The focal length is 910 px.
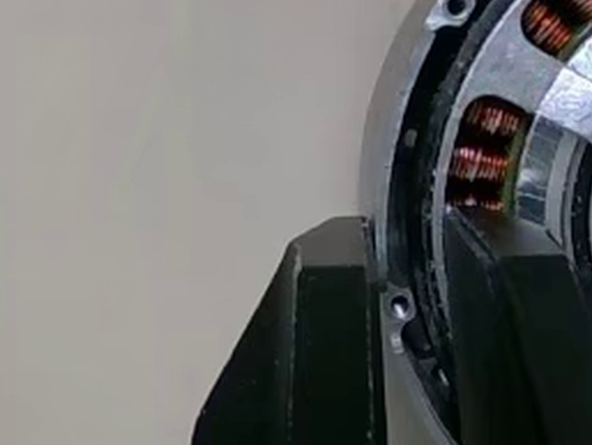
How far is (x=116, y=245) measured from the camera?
12.4 centimetres

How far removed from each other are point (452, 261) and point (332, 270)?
22mm

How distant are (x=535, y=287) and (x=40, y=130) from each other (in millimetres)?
72

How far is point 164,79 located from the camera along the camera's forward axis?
0.408ft

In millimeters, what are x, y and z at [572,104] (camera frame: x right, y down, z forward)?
(33, -14, 105)

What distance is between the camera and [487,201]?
0.108 metres

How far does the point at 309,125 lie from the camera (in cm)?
12.6

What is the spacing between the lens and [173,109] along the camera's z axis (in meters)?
0.125

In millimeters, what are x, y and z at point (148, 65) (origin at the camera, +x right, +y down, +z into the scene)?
(-20, -21, 124)

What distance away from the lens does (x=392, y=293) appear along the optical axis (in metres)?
0.109

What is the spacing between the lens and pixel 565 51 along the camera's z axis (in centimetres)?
10.7

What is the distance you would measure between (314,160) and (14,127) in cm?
4.1

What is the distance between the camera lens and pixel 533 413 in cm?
6.7

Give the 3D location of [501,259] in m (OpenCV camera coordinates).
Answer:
(0.019, 0.003, 0.083)

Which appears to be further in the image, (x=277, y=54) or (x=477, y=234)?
(x=277, y=54)

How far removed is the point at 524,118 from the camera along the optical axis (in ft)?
0.357
